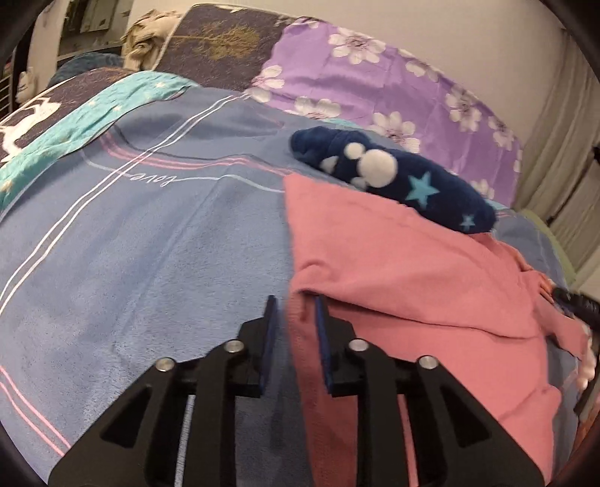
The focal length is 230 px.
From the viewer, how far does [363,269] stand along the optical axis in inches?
6.56

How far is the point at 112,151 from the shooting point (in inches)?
9.54

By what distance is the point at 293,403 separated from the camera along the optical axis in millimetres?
101

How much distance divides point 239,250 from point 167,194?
4.67 inches

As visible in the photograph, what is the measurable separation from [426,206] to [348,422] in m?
0.330

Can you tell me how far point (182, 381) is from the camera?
6.3 cm

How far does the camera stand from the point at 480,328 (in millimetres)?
159

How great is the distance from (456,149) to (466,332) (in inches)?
40.85

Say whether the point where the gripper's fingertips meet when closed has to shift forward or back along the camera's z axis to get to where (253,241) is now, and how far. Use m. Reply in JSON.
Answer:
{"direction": "forward", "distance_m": 0.051}

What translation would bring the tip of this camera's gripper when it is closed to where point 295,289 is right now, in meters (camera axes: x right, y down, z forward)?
(-0.001, -0.007, 0.007)

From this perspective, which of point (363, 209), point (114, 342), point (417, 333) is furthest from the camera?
point (363, 209)

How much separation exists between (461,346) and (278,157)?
351 mm

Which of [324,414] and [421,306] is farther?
[421,306]

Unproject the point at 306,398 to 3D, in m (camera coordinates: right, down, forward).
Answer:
(0.005, 0.079, 0.100)

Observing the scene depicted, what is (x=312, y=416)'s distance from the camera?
0.307 ft

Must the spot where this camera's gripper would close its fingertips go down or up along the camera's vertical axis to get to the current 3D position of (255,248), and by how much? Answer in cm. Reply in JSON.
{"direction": "up", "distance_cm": 3.1}

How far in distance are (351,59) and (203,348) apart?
1.065 m

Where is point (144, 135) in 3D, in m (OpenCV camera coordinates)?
(-0.253, -0.181, 0.289)

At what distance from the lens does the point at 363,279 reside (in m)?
0.155

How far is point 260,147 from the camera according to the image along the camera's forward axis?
0.367 metres

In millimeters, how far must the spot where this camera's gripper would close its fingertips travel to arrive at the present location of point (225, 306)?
45

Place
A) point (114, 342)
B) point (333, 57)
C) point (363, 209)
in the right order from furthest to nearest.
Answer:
point (333, 57), point (363, 209), point (114, 342)

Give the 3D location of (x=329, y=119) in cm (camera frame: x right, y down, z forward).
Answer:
(11.6, -44.2, 73.1)

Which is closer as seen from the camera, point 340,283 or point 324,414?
point 324,414

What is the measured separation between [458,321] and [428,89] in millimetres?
1066

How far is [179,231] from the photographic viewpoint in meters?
0.174

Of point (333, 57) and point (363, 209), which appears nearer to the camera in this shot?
point (363, 209)
